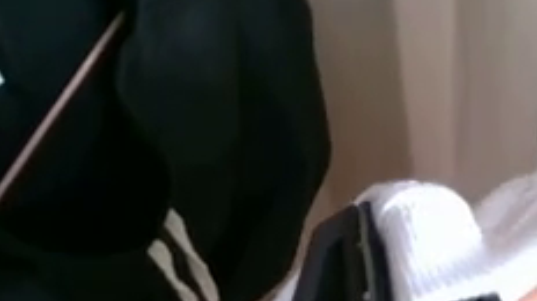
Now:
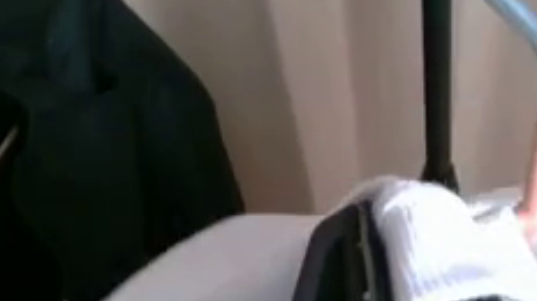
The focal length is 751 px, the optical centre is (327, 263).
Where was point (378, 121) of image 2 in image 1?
[482, 52]
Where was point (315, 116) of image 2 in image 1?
[417, 43]
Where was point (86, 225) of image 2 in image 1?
[186, 130]
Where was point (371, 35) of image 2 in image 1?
out of view
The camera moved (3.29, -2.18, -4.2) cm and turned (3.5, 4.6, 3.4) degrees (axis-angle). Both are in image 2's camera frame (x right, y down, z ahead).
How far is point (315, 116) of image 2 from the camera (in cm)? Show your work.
Same point in image 1: (417, 43)
Lens distortion: small
With the camera's turn undone = (417, 43) rotated by (-3.5, -4.6, -3.4) degrees = (344, 90)
Shift in x = 344 - 315 = 29 px
Pixels from centre = 344 - 327 = 17 px
Depth = (focal length * move right - pixels from centre * move ahead) / shift = (751 * 3.29 - 17 * (-4.2)) / 29 = (2470.79 - (-71.4)) / 29 = 2542.19 / 29 = 87.7 cm
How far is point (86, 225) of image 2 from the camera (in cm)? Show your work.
Same point in image 1: (186, 130)
Lens distortion: small
With the camera's turn undone = (186, 130) rotated by (-3.5, -4.6, -3.4) degrees = (118, 185)
Shift in y = 185 - 225 = -40 px
Pixels from centre = 185 - 263 = -78 px
Depth = (focal length * move down - pixels from centre * move ahead) / shift = (751 * (-2.18) - (-78) * (-4.2)) / (-40) = (-1637.18 - 327.6) / (-40) = -1964.78 / (-40) = 49.1 cm
